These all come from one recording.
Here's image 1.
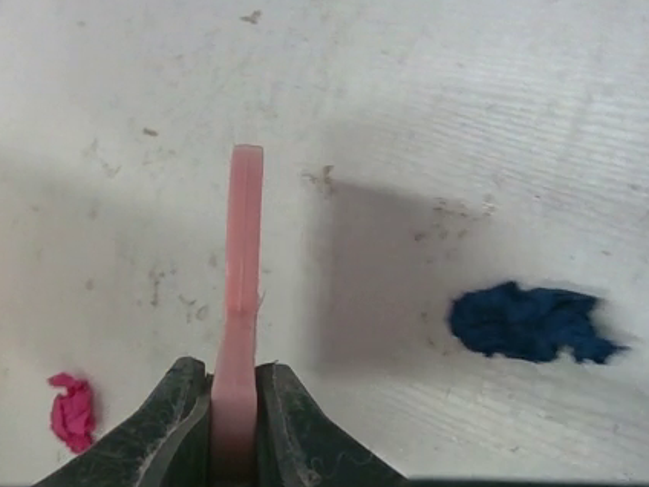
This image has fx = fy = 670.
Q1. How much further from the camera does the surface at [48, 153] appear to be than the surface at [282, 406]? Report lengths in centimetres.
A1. 33.8 centimeters

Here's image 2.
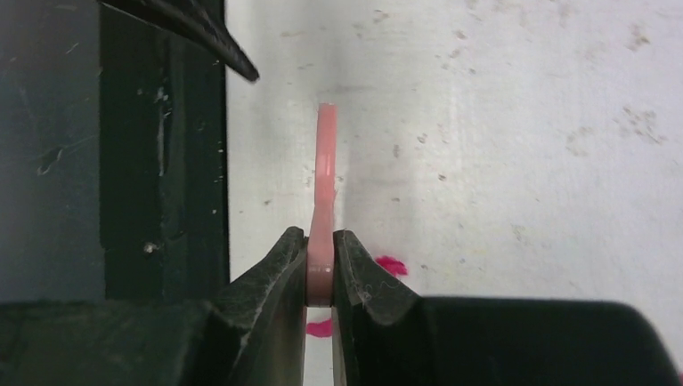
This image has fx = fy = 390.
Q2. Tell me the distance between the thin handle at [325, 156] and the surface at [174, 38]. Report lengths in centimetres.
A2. 27.6 centimeters

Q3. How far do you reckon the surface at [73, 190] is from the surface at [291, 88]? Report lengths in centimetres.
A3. 24.9 centimeters

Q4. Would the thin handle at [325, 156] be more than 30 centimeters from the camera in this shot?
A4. no

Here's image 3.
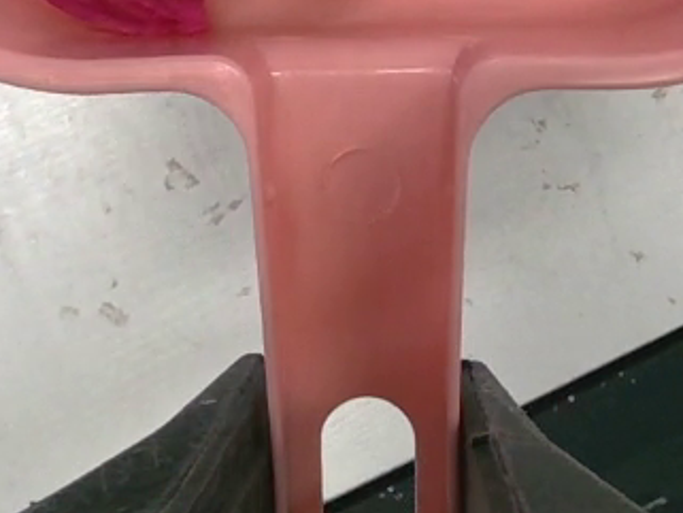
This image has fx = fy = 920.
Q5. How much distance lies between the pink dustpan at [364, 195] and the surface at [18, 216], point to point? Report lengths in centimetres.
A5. 28.1 centimeters

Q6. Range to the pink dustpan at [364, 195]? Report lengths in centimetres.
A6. 11.1 centimeters

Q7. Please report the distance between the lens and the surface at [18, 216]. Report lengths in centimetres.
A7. 36.2 centimeters

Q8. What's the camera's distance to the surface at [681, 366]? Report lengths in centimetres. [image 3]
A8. 40.1 centimeters

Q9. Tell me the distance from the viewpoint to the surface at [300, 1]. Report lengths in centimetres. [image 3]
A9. 12.6 centimeters

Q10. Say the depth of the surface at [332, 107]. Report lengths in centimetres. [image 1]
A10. 32.6 centimeters

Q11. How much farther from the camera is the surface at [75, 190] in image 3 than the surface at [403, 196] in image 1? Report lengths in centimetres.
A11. 5.6 centimeters

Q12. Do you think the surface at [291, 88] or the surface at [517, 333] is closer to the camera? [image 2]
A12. the surface at [517, 333]

